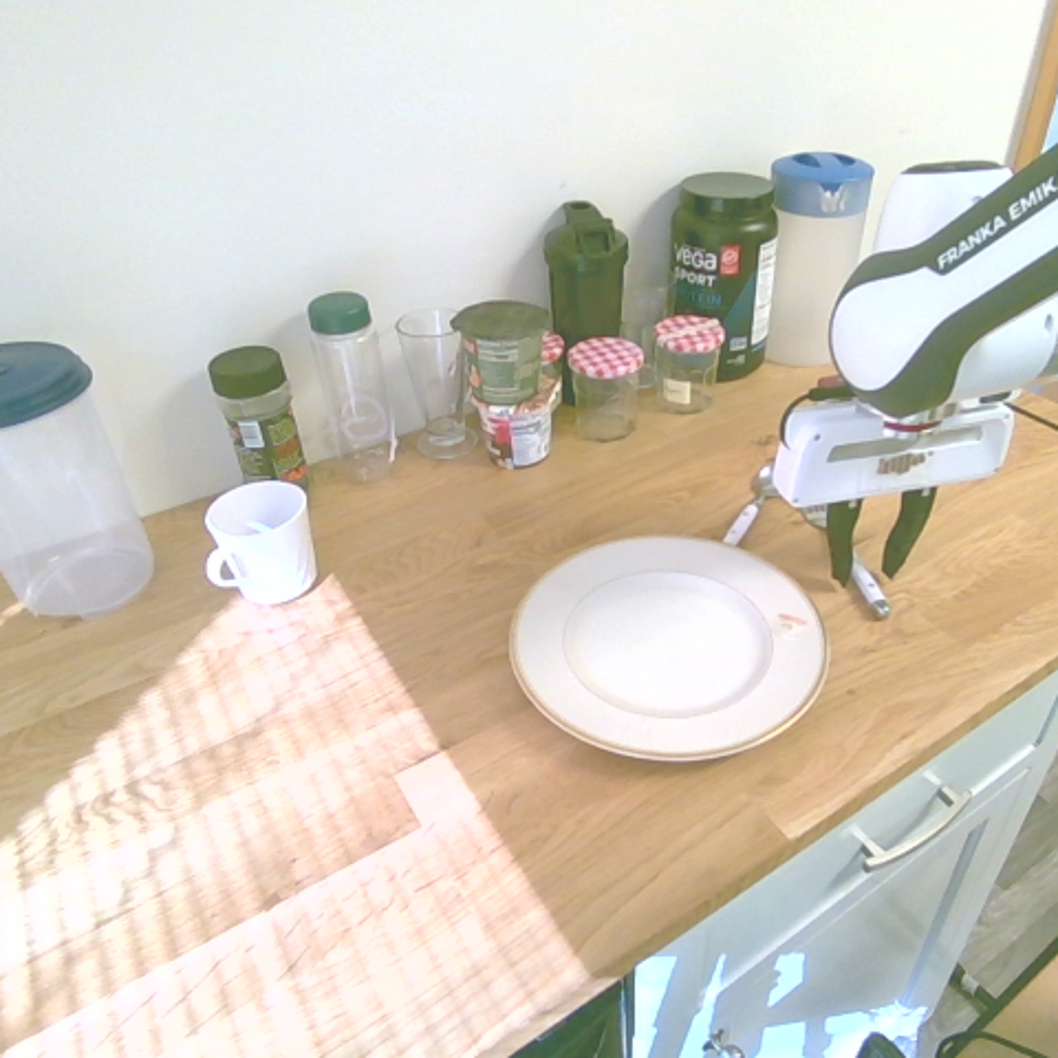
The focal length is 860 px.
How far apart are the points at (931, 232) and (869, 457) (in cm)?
17.8
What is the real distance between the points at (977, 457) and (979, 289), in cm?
29.2
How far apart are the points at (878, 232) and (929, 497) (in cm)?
23.4
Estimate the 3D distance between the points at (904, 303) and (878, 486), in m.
0.239
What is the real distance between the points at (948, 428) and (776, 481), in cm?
14.3
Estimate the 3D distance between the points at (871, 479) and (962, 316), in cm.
24.8
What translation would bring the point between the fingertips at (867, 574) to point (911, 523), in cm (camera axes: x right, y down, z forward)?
2.7, -4.5, -3.5
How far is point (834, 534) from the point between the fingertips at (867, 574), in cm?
6.8
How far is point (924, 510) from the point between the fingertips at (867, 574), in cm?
7.8
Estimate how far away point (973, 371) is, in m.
0.499
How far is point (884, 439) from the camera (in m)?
0.678
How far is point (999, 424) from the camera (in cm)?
69.0
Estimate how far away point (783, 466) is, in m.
0.678
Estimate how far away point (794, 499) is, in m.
0.685
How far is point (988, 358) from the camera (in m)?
0.497
